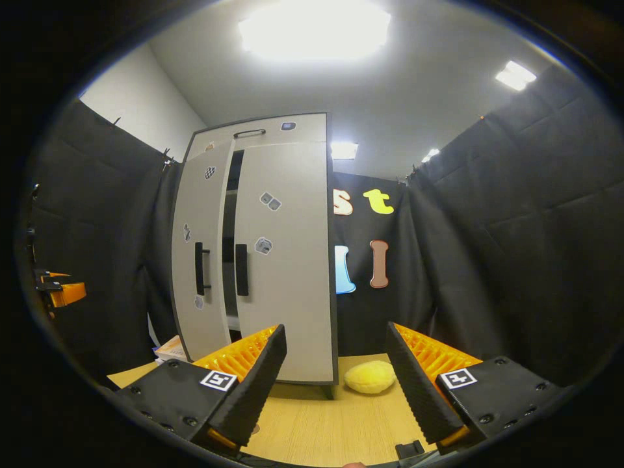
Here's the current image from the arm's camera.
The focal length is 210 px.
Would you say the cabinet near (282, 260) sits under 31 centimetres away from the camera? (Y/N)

N

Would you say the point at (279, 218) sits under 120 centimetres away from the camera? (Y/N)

Y

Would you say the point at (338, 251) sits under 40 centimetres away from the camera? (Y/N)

N

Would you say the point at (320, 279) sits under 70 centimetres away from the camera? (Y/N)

Y

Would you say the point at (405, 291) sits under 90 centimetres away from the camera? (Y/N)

N

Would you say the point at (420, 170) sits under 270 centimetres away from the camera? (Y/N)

Y

